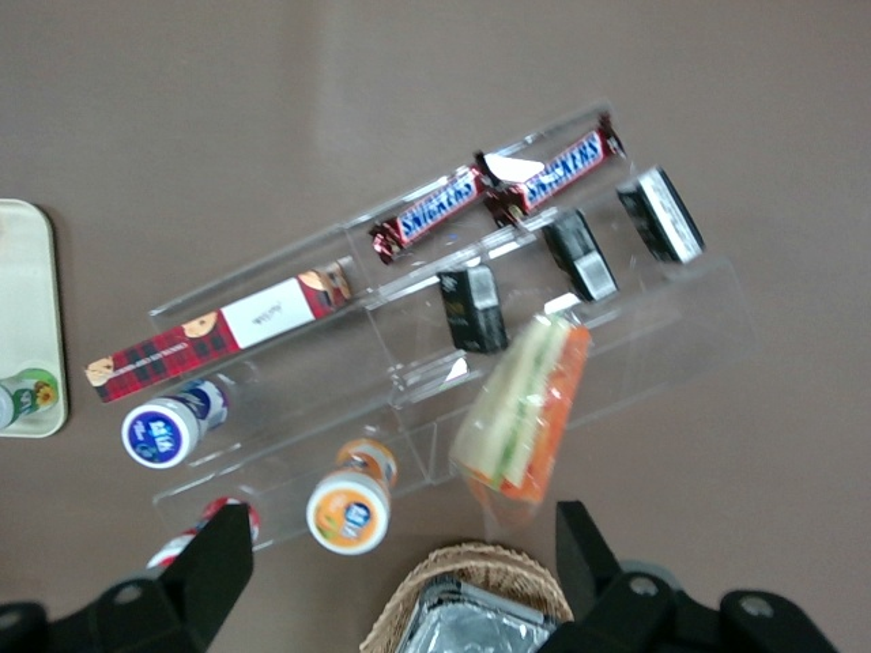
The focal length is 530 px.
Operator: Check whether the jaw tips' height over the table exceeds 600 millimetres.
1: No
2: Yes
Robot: 1
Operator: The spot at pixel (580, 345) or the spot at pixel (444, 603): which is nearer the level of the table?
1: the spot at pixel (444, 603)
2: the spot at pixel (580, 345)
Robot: 1
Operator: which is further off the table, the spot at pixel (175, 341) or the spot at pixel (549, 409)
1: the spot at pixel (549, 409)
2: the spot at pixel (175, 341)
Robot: 1
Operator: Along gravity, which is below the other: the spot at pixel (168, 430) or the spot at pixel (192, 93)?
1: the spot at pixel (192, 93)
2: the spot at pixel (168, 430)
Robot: 1
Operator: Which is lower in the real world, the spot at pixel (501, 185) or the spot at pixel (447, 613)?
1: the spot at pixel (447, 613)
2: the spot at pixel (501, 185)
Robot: 2
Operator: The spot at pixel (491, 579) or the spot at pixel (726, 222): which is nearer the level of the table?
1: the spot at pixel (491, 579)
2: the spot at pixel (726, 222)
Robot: 2
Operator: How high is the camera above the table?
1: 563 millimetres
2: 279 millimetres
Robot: 1
